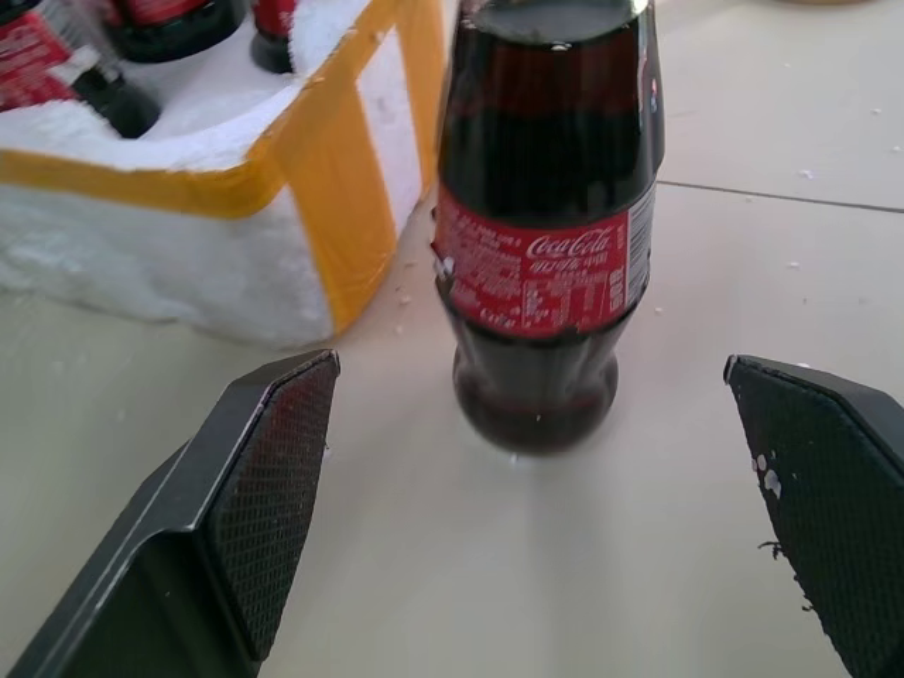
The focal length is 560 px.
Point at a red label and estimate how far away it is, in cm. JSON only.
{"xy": [531, 283], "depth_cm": 12.5}
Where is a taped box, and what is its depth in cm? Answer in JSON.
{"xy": [246, 222], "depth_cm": 16.0}
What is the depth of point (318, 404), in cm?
9.2
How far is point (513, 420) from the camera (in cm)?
19.3
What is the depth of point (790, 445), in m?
0.082
